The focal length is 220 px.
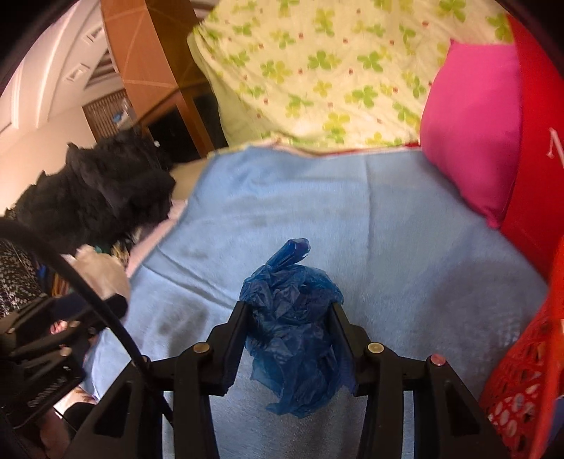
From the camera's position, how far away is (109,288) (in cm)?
11.5

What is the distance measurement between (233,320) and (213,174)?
0.61 meters

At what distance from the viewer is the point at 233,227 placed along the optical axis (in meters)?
0.43

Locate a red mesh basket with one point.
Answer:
(522, 371)

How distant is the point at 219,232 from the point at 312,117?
1.732 feet

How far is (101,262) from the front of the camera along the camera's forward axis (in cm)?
11.8

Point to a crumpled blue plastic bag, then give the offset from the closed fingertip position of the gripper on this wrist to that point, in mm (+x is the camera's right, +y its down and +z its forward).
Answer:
[296,325], offset (4, 1, -26)

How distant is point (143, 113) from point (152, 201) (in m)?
0.63

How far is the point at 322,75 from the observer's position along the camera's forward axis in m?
0.62

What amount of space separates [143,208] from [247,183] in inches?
14.15

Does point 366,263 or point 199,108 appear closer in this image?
point 366,263

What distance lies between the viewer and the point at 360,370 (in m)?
0.06

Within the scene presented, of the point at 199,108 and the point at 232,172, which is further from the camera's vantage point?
the point at 199,108

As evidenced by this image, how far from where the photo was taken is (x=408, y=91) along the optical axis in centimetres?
51.5

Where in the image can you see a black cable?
[84,288]

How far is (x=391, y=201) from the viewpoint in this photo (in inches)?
13.02

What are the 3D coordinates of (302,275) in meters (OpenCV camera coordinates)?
(0.009, 0.014, 0.116)

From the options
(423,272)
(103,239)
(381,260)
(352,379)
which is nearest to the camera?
(352,379)

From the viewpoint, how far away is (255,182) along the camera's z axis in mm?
552

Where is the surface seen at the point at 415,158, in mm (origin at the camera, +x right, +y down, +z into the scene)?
(331, -233, 446)
